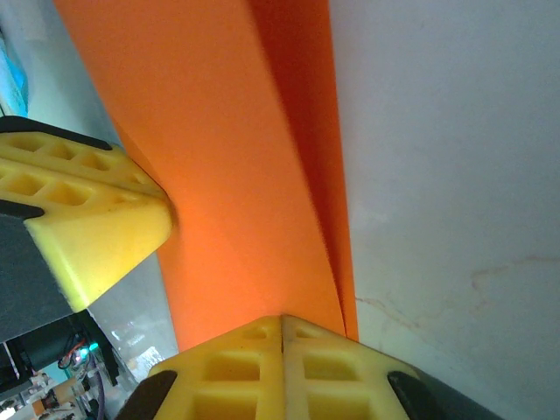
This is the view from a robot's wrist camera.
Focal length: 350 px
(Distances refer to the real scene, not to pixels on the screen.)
What's the straight distance from the spot at (262, 74) over to the spot at (381, 367)?
Around 6.1 centimeters.
Is distance camera to the spot at (218, 95) smaller than 4 centimeters? (yes/no)
no
How far off is the spot at (381, 367) from whoever took this picture?
Estimated at 6.5 centimeters.
What is the true 3D distance from the spot at (218, 95) to the spot at (260, 136)?
My estimate is 1.6 centimeters.
At what distance from the camera does the spot at (136, 357) appear?
It's roughly 27.5 centimeters from the lens.
Estimate depth: the spot at (84, 13).
About 11.9 centimeters from the camera.
